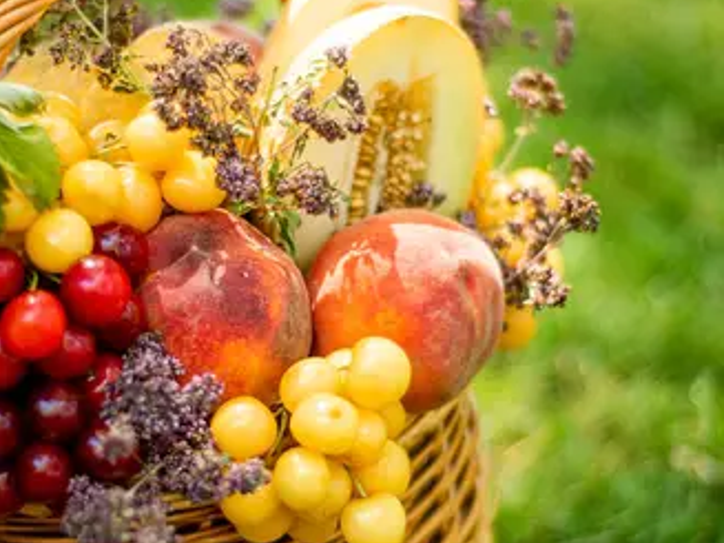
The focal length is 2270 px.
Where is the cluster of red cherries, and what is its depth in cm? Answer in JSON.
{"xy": [32, 364], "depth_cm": 82.7}
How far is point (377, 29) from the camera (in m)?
0.90
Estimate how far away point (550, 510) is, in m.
1.22
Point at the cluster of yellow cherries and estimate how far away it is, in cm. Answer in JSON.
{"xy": [503, 216], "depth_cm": 97.8}
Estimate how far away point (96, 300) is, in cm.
81.3
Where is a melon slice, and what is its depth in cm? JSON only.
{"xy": [399, 114], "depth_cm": 94.2}
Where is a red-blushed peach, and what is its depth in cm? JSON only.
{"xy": [410, 298], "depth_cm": 87.4}
